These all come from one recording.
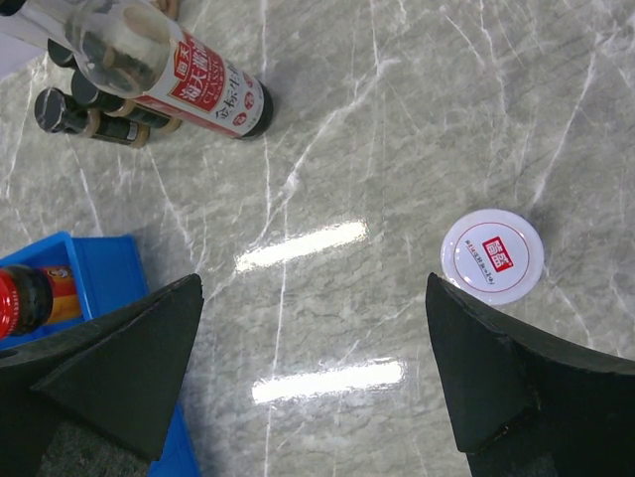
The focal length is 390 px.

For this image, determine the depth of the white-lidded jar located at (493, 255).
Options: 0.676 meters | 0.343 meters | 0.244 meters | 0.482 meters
0.244 meters
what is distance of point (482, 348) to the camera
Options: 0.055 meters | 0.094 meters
0.094 meters
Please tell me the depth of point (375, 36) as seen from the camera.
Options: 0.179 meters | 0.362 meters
0.362 meters
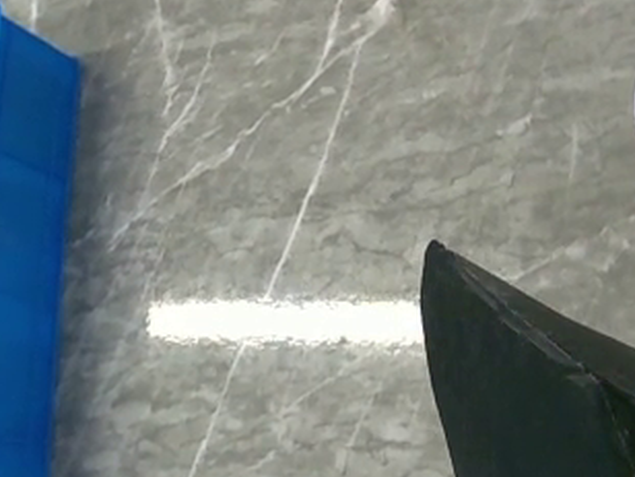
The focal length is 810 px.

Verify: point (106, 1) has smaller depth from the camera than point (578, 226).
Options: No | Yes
No
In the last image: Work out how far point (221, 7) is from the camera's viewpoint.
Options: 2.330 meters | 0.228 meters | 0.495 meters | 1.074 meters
0.495 meters
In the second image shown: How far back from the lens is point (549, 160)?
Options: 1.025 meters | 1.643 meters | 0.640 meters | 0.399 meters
0.399 meters
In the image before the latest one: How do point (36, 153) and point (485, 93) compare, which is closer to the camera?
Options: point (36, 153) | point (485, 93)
point (485, 93)
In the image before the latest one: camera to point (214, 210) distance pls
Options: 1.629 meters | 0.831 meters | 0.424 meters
0.424 meters
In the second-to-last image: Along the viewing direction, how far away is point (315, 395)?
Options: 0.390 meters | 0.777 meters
0.390 meters
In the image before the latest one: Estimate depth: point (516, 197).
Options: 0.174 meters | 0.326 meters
0.326 meters
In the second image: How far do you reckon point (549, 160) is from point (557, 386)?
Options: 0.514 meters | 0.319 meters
0.319 meters
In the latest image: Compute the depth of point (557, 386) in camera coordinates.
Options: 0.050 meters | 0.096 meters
0.096 meters
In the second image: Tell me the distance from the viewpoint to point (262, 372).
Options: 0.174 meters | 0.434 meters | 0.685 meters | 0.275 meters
0.434 meters
